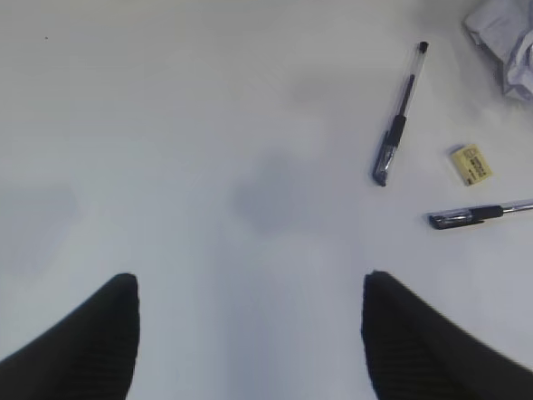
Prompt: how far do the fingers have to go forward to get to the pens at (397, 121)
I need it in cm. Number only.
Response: 28.7

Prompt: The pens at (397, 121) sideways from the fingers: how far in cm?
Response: right 13.1

